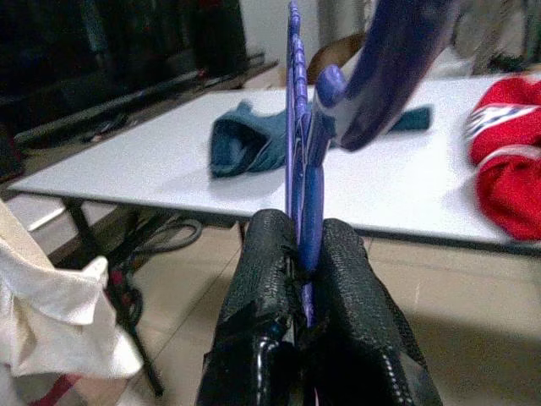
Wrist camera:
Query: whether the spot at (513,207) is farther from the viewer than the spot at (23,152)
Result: No.
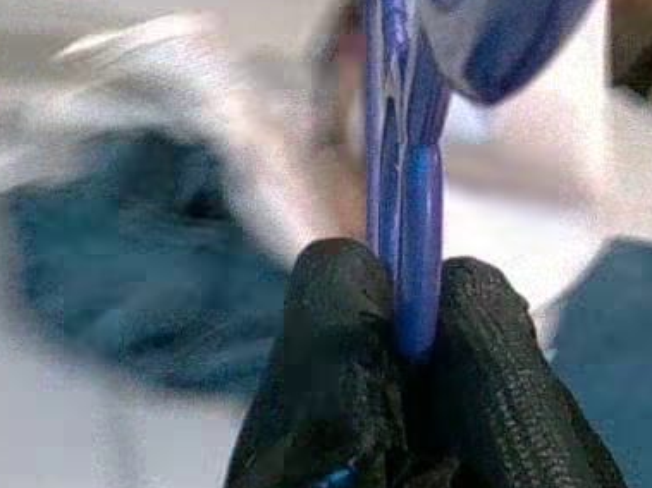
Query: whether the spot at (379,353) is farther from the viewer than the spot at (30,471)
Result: No.
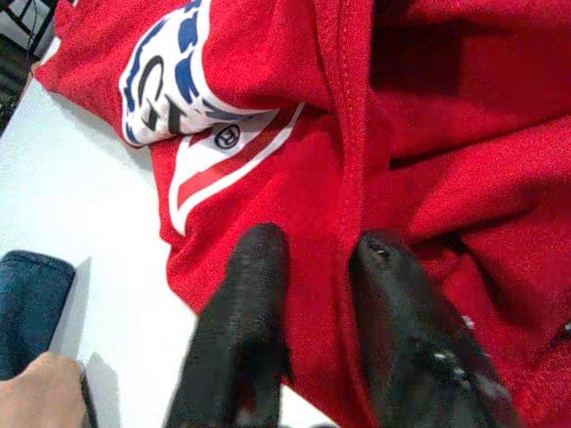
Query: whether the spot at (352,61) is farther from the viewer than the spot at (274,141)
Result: No.
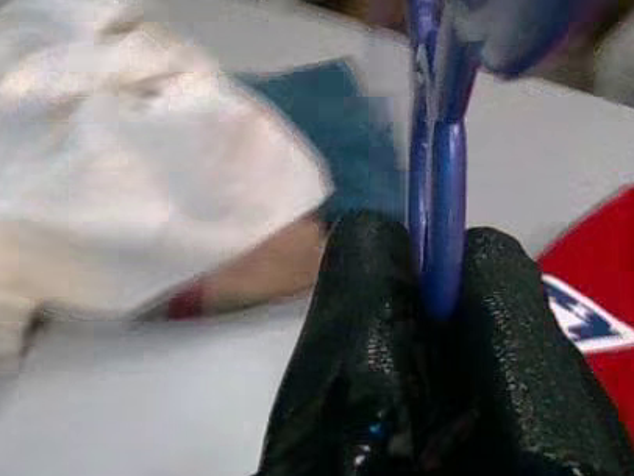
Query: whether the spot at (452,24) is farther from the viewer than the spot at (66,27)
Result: No.
